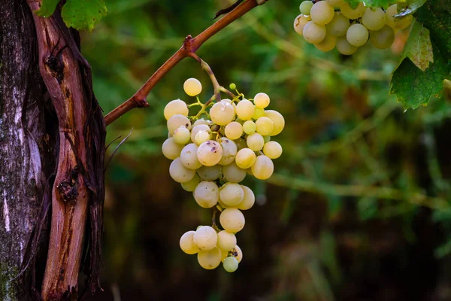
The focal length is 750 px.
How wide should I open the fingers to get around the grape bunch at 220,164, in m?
approx. 0.07 m
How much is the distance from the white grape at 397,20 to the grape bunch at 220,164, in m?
approx. 0.15 m
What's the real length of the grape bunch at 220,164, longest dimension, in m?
approx. 0.12 m
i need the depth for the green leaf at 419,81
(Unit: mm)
approx. 491 mm
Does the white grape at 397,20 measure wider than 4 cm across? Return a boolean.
false
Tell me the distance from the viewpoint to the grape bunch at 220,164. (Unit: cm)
approx. 47 cm
